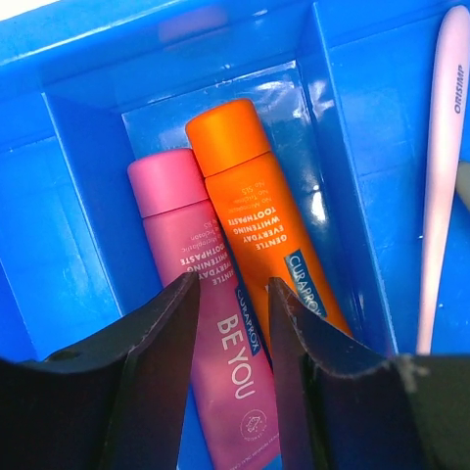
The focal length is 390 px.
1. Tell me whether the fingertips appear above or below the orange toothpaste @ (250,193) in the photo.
The fingertips appear below the orange toothpaste @ (250,193) in the photo.
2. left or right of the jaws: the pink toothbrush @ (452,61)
Right, that's it.
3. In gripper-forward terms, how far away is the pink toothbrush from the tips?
0.071 m along the approach axis.
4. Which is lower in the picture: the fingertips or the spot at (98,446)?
The spot at (98,446) is lower in the picture.
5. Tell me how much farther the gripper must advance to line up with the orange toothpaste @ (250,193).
0.025 m or so.
